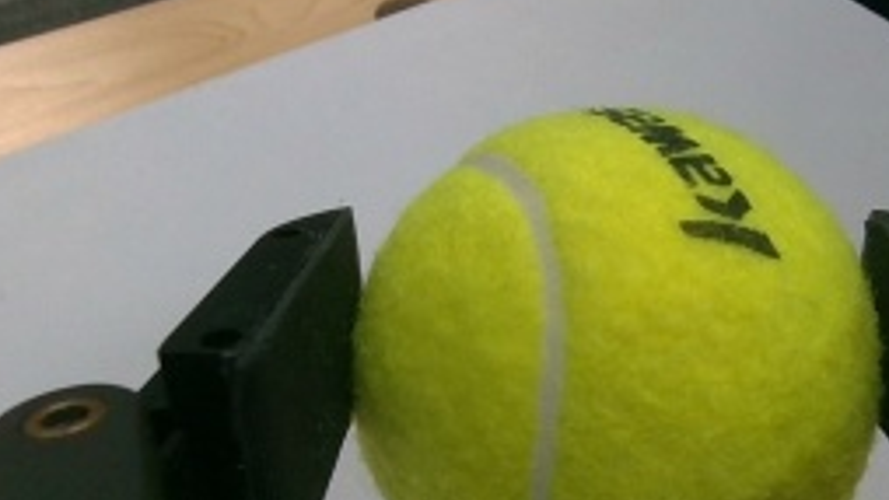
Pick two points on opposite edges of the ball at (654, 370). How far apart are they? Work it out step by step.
Actual size ≈ 5.5 cm
Endpoints: (358, 370), (876, 370)
Apparent size = 876 − 358 = 518 px
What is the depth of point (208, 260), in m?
0.286
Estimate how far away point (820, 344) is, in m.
0.071
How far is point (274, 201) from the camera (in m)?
0.311
